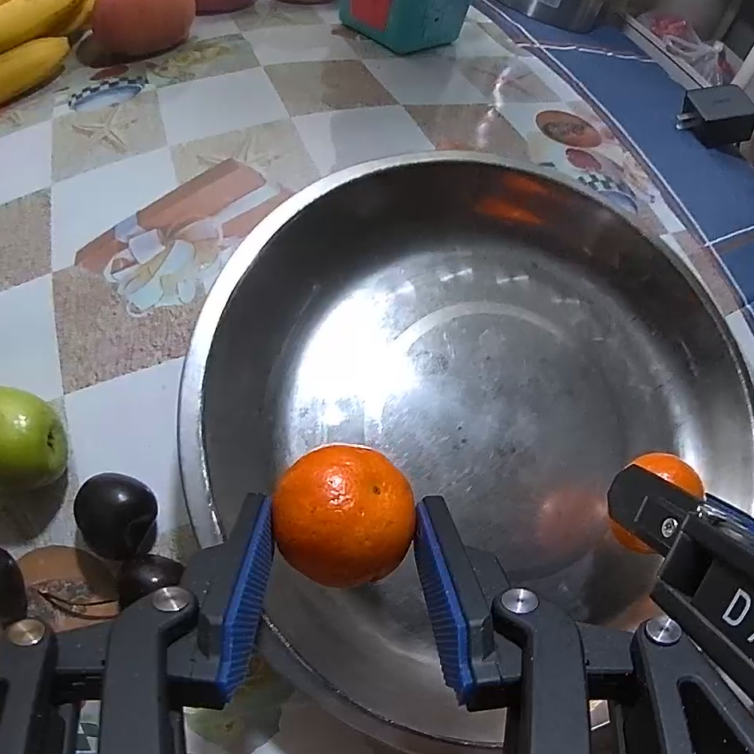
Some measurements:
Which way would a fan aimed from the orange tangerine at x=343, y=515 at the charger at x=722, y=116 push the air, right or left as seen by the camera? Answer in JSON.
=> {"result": "right"}
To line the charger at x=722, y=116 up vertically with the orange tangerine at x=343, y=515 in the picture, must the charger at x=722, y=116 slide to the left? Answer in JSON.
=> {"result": "yes"}
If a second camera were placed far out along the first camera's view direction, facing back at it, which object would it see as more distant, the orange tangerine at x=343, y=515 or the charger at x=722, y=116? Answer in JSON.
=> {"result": "the orange tangerine"}
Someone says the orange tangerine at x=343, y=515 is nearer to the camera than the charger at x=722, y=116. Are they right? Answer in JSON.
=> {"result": "yes"}
